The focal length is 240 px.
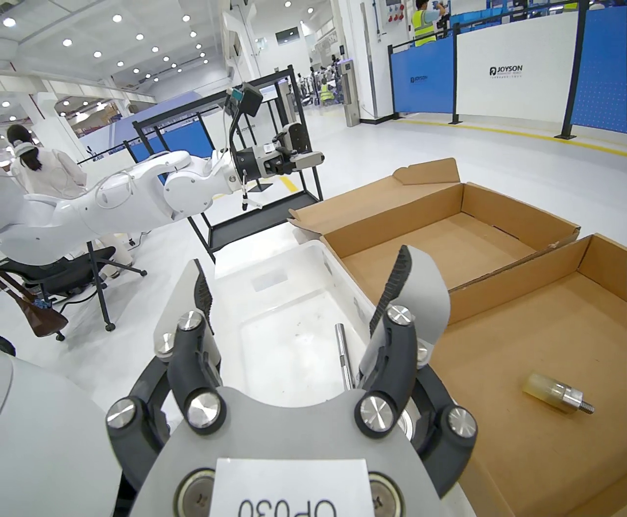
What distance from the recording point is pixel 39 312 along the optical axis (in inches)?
60.33

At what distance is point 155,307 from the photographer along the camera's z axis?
1772 millimetres

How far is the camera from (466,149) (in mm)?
2202

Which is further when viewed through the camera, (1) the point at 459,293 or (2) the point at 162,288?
(2) the point at 162,288

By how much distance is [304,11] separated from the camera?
4382 mm

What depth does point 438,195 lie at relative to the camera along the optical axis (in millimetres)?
466

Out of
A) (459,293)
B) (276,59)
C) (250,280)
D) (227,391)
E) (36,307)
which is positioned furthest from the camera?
(276,59)

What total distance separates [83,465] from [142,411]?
0.355 meters

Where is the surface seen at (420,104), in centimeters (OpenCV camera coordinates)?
(185.6, -226.5, 328.9)

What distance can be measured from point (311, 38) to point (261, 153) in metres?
6.067

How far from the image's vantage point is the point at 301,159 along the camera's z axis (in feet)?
1.285

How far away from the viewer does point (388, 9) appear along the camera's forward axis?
293.2cm

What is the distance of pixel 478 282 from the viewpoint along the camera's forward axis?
276mm

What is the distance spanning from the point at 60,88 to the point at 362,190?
630.1 cm

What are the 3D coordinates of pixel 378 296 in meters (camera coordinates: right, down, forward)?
(0.134, 0.065, 0.381)

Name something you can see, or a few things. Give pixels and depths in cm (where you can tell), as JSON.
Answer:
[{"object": "clear tray", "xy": [274, 284]}, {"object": "thin metal rod", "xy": [343, 352], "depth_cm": 32.3}]

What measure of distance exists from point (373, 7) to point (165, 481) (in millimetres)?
4678

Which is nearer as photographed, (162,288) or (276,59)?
(162,288)
